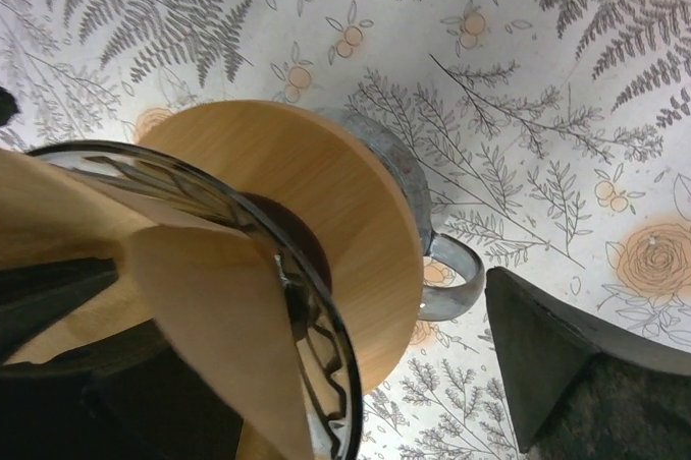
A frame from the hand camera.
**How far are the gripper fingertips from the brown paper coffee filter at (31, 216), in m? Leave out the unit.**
0.095

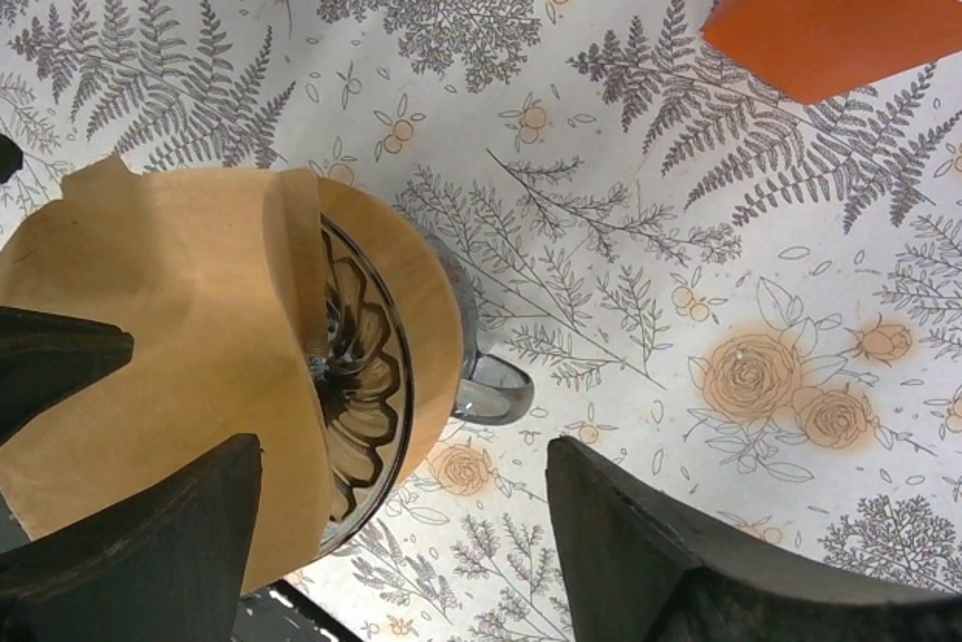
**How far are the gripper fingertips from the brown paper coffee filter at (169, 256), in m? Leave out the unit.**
0.067

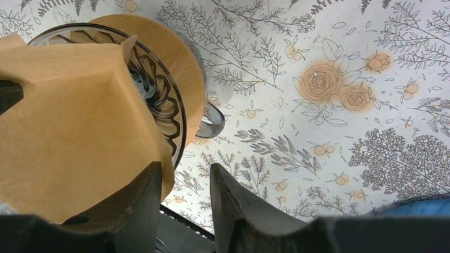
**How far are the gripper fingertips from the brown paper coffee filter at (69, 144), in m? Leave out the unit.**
0.063

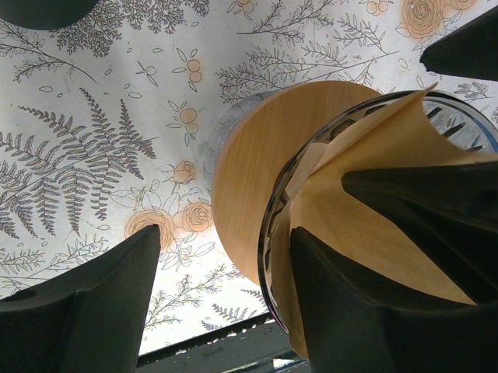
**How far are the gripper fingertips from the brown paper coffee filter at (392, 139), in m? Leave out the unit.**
0.077

